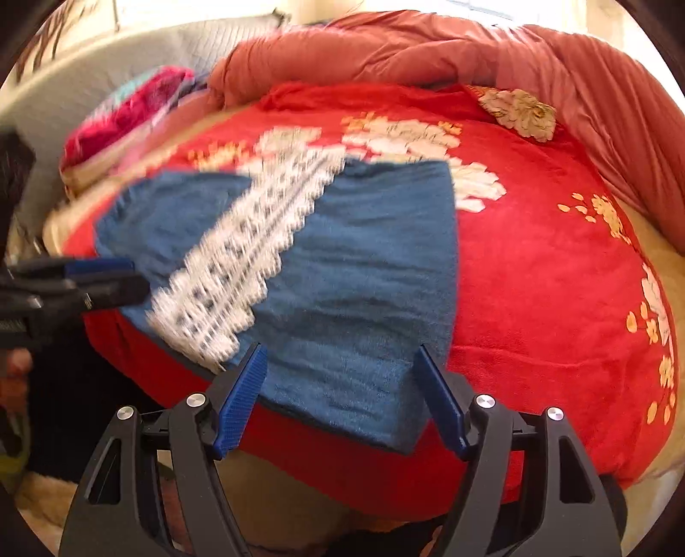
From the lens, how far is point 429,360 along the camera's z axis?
0.098 metres

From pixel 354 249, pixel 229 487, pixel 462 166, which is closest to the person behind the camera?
pixel 354 249

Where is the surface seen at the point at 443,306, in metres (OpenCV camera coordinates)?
(0.056, 0.014, 0.134)

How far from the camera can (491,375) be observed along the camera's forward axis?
11.1 cm

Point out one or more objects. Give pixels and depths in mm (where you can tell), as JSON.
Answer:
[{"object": "lace", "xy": [253, 253]}, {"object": "pants", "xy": [368, 274], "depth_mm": 150}, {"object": "pink cloth", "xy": [129, 106]}]

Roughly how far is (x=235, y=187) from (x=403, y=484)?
27.0cm

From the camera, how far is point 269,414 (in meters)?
0.124

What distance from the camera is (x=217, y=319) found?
0.136 metres

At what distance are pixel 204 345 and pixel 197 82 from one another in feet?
4.339

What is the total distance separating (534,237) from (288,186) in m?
0.212

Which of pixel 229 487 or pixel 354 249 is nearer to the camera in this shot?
pixel 354 249

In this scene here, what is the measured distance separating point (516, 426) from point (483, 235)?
6.11 inches

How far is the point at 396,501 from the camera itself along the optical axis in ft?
0.375

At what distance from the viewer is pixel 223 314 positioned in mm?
138

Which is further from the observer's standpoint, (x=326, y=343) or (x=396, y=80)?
(x=396, y=80)

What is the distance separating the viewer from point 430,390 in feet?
0.298

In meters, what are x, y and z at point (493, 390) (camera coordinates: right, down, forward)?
(0.076, 0.054, 0.107)

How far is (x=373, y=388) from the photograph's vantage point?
0.368ft
